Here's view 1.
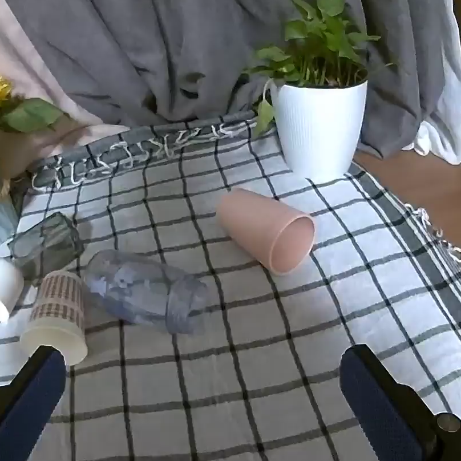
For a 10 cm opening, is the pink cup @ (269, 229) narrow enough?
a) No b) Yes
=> b
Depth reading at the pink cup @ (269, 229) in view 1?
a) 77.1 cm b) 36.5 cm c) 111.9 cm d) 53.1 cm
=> b
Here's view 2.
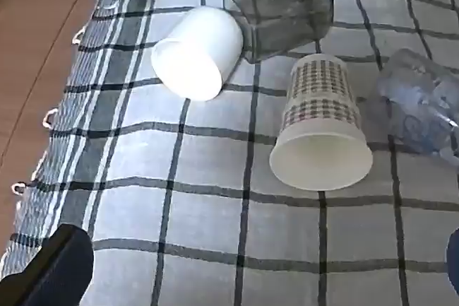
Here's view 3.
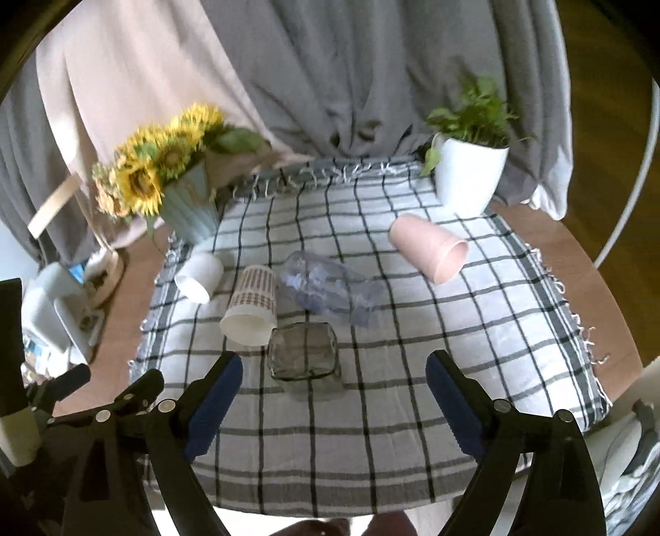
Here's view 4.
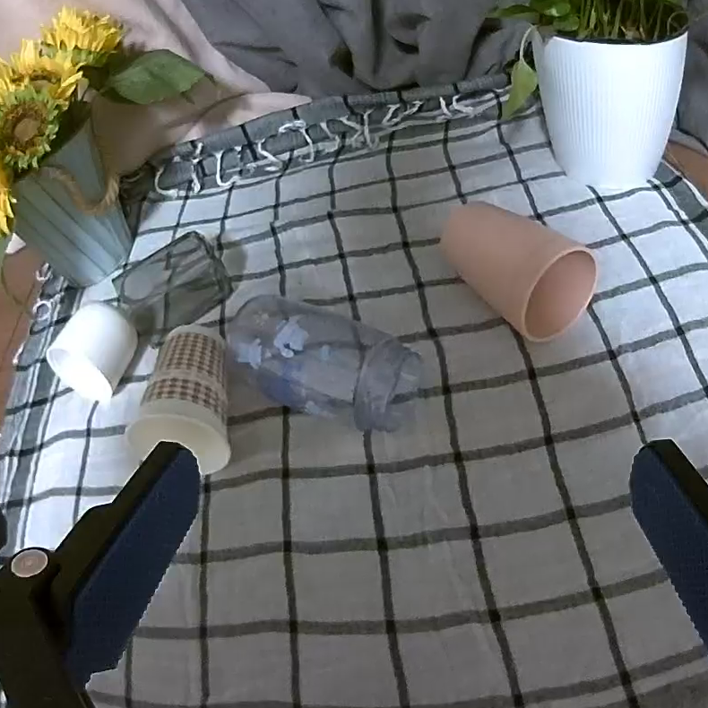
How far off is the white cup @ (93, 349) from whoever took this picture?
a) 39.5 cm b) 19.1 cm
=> a
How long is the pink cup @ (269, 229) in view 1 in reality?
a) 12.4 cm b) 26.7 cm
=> a
